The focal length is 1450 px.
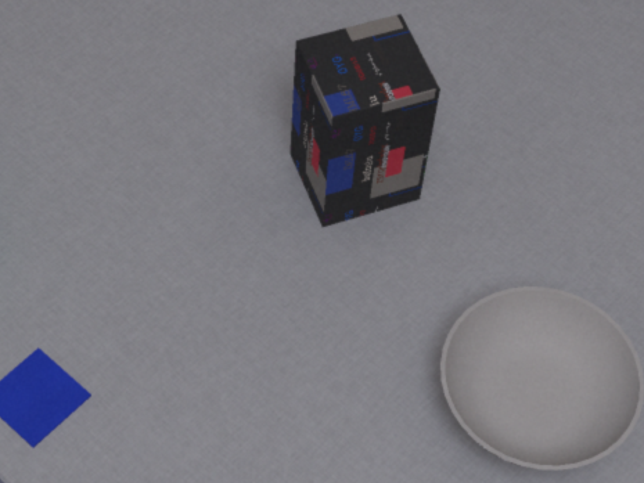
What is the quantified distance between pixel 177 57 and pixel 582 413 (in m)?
0.410

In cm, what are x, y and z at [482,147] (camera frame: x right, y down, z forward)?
(12.0, -7.0, 108.3)

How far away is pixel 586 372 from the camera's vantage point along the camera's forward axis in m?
0.978

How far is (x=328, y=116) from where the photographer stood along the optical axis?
36.80 inches

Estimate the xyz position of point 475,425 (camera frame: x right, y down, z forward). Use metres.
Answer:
(0.100, 0.119, 0.944)

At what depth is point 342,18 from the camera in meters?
1.144

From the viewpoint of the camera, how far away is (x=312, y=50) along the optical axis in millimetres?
956

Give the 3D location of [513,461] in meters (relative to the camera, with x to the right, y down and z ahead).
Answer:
(0.119, 0.137, 0.909)

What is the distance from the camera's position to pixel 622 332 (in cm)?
96.3

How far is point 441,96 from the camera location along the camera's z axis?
1107mm

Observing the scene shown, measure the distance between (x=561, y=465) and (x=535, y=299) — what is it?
12.4 cm

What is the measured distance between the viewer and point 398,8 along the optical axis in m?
1.152

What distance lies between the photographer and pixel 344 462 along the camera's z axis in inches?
37.09

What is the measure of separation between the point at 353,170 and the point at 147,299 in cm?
16.7

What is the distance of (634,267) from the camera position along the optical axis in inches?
40.65
